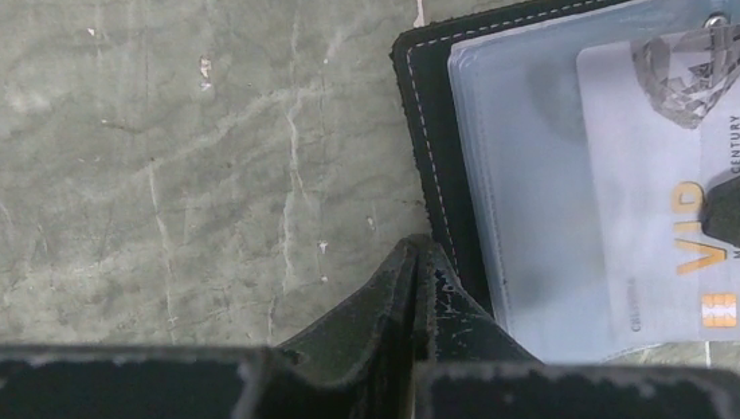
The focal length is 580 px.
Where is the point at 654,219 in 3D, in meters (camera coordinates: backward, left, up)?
(-0.140, -0.073, -0.003)

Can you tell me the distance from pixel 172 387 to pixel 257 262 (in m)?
0.116

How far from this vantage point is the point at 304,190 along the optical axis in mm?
144

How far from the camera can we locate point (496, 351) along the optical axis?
7.9 cm

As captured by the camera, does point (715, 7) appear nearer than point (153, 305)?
Yes

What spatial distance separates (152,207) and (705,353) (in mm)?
169

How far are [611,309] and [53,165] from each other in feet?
0.463

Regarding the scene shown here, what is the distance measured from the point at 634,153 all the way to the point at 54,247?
13.9cm

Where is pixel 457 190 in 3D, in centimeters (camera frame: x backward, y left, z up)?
(-14.2, -2.2, 0.5)

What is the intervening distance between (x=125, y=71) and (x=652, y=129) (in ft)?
0.394

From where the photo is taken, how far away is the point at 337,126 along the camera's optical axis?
138 millimetres

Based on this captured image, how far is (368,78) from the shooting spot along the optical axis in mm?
134

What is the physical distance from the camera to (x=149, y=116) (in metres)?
0.134

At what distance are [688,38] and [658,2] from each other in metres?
0.011

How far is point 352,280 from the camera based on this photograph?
0.508 ft

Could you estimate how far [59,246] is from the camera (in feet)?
0.473

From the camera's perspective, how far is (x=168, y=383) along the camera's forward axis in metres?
0.035

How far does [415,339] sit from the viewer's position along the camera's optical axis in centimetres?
8.8

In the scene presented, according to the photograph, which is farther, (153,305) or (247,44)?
(153,305)

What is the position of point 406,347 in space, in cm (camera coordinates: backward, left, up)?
(-8.8, -0.6, -2.1)

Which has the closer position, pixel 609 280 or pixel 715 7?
pixel 715 7
